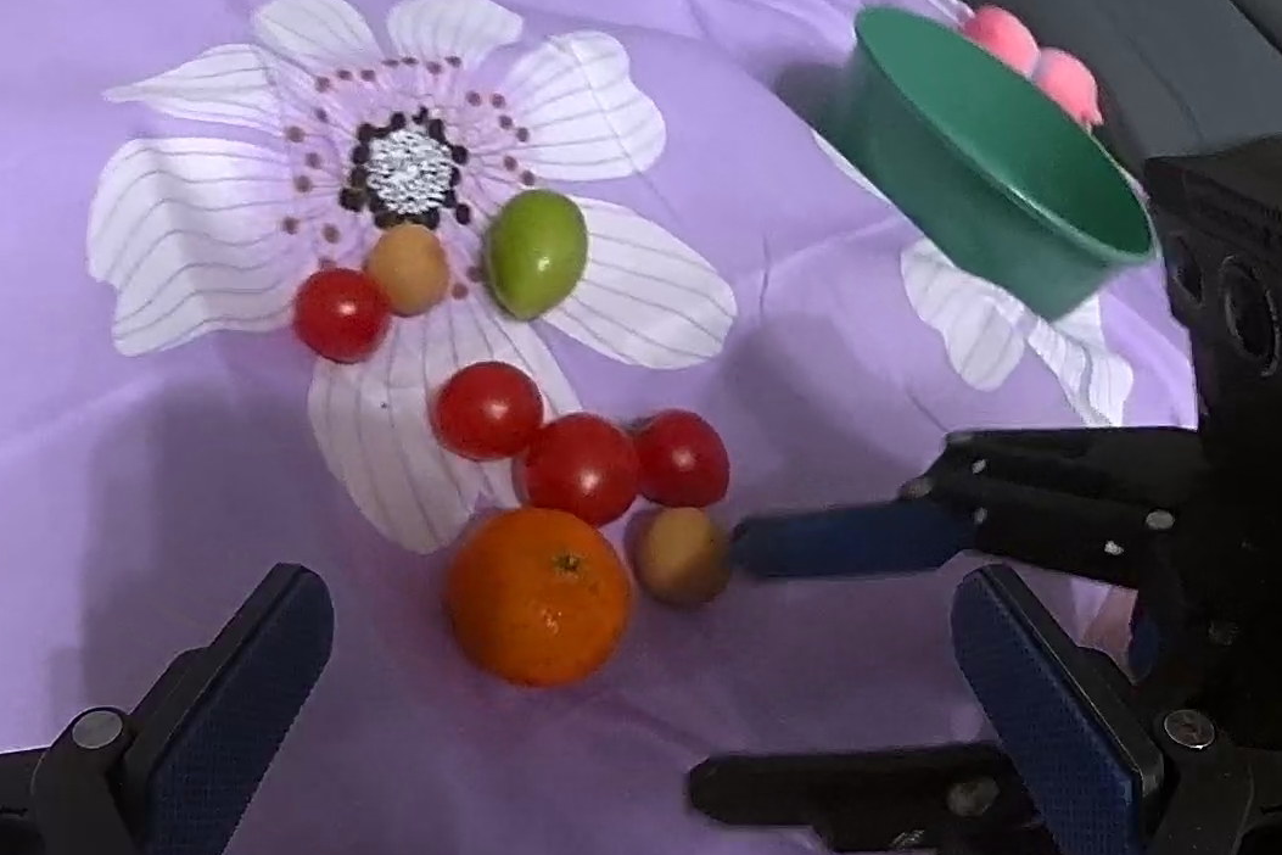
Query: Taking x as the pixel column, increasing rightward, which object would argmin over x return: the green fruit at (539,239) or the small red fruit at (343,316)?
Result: the small red fruit
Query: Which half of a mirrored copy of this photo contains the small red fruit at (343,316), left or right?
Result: right
